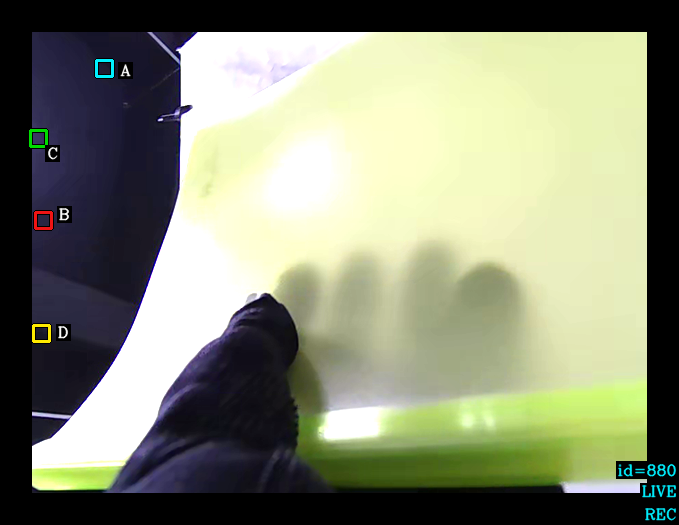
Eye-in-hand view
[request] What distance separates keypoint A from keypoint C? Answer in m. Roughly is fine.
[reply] about 1.0 m
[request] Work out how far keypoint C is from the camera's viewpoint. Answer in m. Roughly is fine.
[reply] about 2.2 m
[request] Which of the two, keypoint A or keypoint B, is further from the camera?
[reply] keypoint A
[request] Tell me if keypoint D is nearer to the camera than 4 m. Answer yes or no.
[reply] yes
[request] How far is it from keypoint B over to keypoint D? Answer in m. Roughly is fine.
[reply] about 0.7 m
